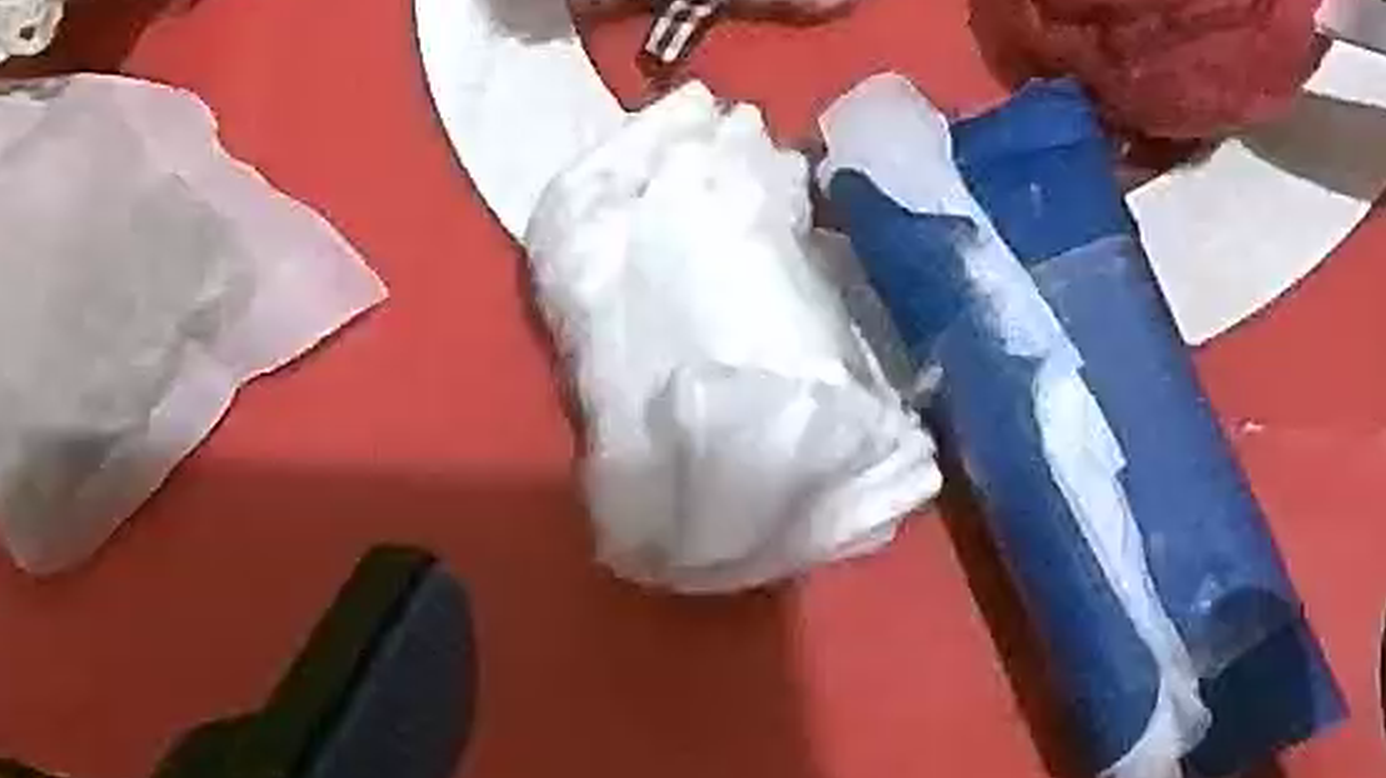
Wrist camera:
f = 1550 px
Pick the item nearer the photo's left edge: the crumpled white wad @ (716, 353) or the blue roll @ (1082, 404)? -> the crumpled white wad
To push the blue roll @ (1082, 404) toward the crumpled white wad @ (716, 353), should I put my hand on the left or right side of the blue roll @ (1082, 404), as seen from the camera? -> right
